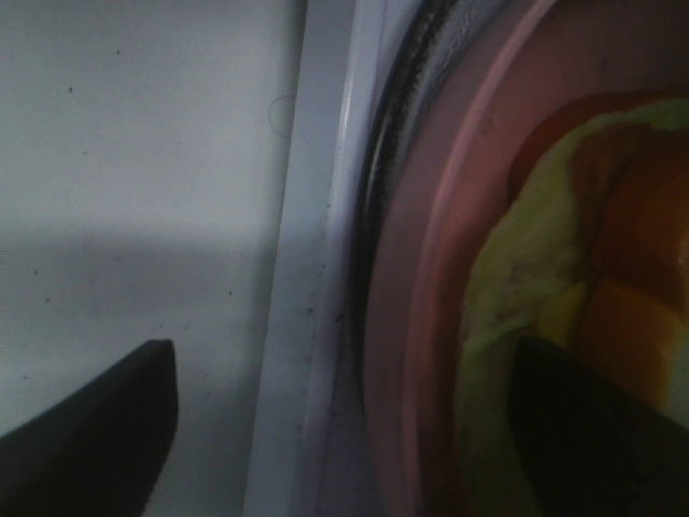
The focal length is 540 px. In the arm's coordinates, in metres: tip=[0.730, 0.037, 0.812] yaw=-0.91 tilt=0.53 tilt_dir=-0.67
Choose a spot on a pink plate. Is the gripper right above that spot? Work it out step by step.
Pink plate: at (549, 53)
Where the gripper would land: (325, 360)
Error right in the image ≈ 0.053 m
Error up in the image ≈ 0.071 m
Image right, in the arm's axes = (cos(yaw), sin(yaw)) = (cos(-0.91), sin(-0.91)) = (0.614, -0.790)
Image up, in the arm's axes = (-sin(yaw), cos(yaw)) = (0.790, 0.614)
Move = error right * image right + error up * image up = 0.053 * (0.614, -0.790) + 0.071 * (0.790, 0.614) = (0.089, 0.002) m
Goal = tip + move = (0.730, 0.037) + (0.089, 0.002) = (0.819, 0.039) m
Distance to move = sqrt(0.089^2 + 0.002^2) = 0.089 m
Lined up (within 0.02 m)? 0.089 >= 0.02, so no
